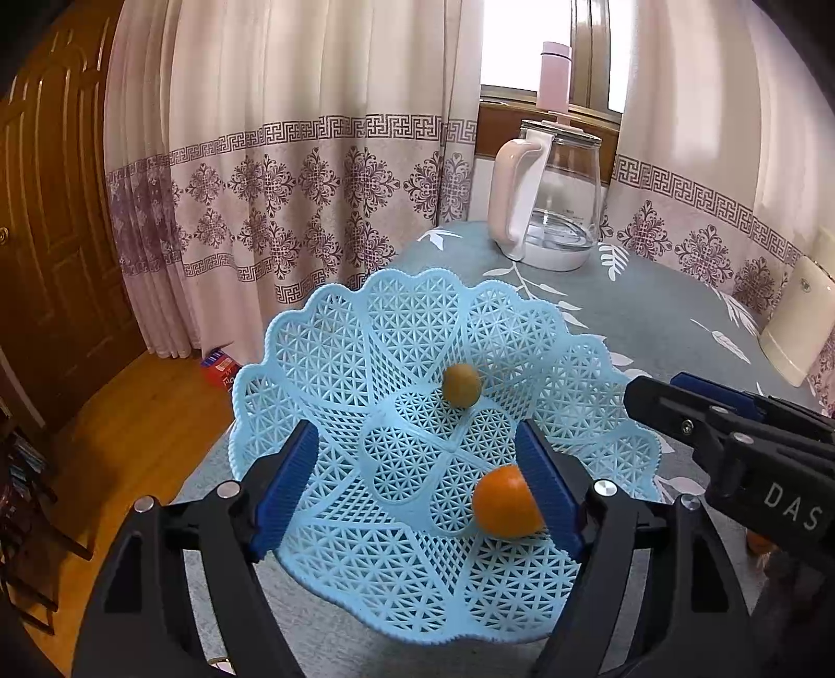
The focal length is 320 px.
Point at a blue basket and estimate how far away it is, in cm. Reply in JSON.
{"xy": [366, 334], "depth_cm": 20.7}
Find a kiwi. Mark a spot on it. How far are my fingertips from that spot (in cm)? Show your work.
Where the fingertips would meet: pixel (413, 425), depth ≈ 13.1 cm
Kiwi: pixel (461, 384), depth ≈ 19.5 cm
Ahead = object depth − fingertip depth = 19.5 − 13.1 = 6.4 cm
Right of the fingertips ≈ 2.9 cm
Down from the fingertips ≈ -0.9 cm
Total distance = √(ahead² + right² + down²) = √(6.4² + 2.9² + (-0.9)²) = 7.1 cm
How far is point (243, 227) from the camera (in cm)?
79.0
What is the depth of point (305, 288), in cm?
79.3
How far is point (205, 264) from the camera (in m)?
0.933
